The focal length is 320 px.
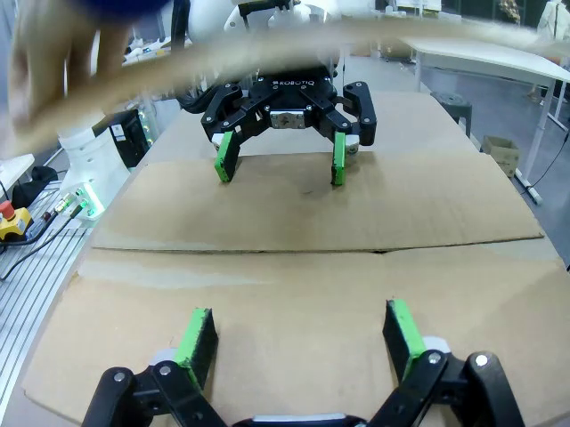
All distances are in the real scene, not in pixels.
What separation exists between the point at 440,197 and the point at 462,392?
0.18 m

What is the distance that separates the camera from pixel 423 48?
1.15 meters

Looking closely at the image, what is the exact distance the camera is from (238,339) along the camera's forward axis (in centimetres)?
14.5

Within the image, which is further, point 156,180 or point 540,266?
point 156,180

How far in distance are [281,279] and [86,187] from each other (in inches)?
22.87

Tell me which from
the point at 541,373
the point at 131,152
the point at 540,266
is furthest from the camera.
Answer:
the point at 131,152

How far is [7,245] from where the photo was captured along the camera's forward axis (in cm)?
58.3

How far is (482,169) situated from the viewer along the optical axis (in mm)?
256

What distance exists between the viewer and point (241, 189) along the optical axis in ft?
0.85

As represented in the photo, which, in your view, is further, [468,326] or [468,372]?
[468,326]

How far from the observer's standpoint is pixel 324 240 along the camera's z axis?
0.21 meters

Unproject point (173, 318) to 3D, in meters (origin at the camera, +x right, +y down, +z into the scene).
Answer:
(-0.059, 0.051, 0.158)

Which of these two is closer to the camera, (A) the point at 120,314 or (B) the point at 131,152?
(A) the point at 120,314

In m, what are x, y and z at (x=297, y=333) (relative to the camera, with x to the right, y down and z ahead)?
(0.005, 0.053, 0.145)

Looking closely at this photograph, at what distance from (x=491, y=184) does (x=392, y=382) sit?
203mm

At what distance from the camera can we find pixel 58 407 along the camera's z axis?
0.384ft

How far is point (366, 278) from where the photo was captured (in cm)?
17.0

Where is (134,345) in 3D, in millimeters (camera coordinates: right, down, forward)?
(-78, 64, 145)

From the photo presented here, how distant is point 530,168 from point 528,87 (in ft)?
9.89

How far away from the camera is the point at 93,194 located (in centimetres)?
59.3

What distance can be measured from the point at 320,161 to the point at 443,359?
217 millimetres

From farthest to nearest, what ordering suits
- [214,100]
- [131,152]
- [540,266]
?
[131,152], [214,100], [540,266]

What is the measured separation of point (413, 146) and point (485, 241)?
34.1cm
